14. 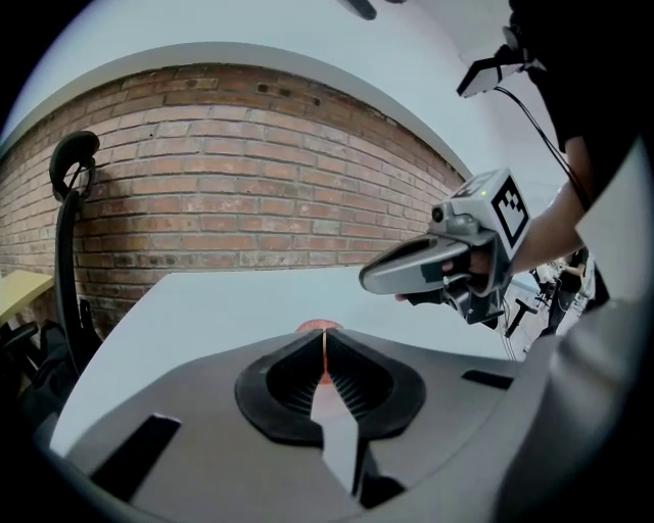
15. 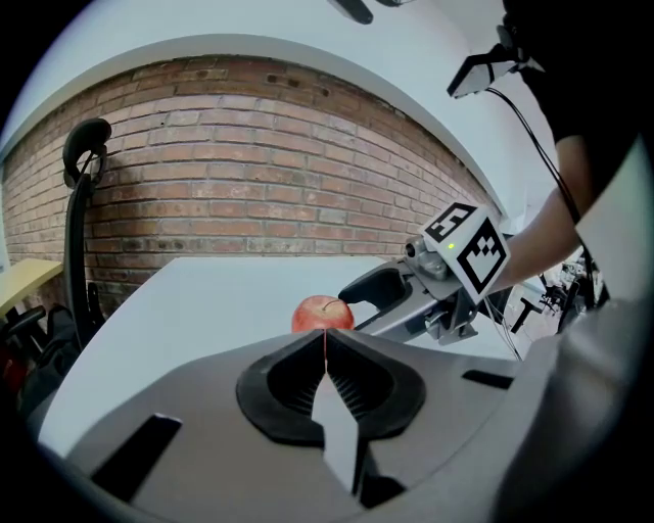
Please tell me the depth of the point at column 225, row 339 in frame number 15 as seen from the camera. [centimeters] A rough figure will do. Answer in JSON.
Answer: {"estimate_cm": 18}
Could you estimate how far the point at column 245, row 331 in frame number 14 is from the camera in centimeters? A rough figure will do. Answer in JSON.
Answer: {"estimate_cm": 24}
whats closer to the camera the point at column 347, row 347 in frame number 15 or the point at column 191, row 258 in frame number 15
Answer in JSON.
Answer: {"estimate": "point at column 347, row 347 in frame number 15"}
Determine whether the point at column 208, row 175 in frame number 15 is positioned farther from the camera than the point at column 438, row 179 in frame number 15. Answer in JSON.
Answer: {"estimate": false}
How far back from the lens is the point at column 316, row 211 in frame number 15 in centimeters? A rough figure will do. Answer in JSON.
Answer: {"estimate_cm": 54}
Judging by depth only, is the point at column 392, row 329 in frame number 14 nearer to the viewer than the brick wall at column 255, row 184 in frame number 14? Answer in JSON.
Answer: {"estimate": true}
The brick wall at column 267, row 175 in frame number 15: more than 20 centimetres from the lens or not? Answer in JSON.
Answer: {"estimate": true}
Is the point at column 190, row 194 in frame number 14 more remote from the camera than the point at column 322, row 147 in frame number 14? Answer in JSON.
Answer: {"estimate": false}
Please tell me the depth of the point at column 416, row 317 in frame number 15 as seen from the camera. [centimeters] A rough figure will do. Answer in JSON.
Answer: {"estimate_cm": 12}
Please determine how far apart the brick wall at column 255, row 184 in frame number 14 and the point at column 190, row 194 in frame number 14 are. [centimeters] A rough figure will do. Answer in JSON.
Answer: {"estimate_cm": 20}
